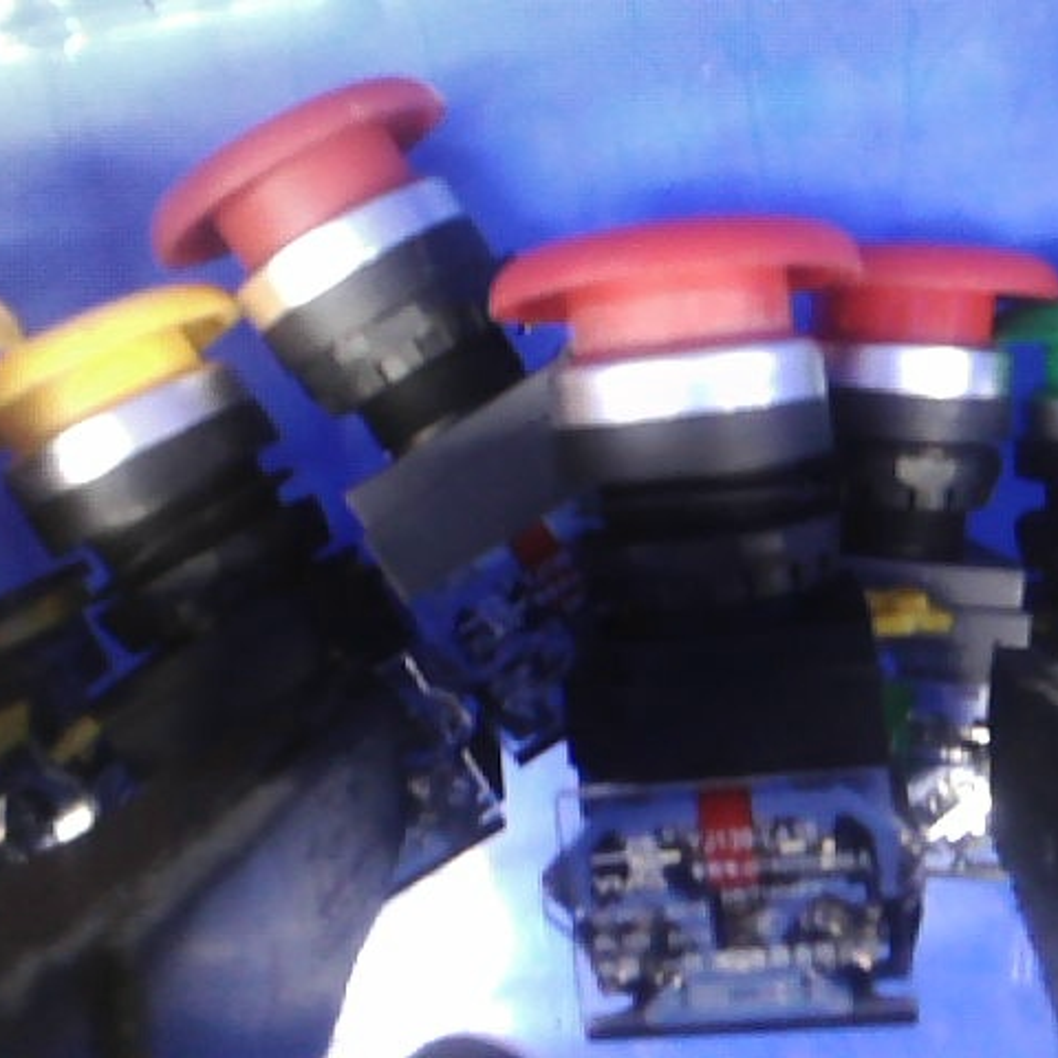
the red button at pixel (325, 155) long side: 1.4 inches.
